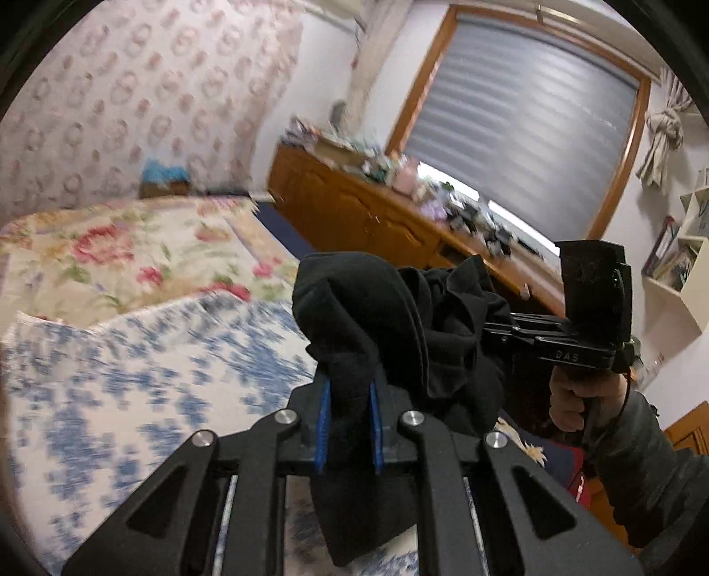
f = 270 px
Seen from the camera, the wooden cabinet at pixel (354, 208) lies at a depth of 1.51 m.
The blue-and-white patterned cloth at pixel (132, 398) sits 0.17 m from the camera.
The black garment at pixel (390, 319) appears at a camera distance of 0.11 m.
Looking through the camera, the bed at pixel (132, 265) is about 0.64 m away.
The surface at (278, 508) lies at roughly 0.05 m from the camera.
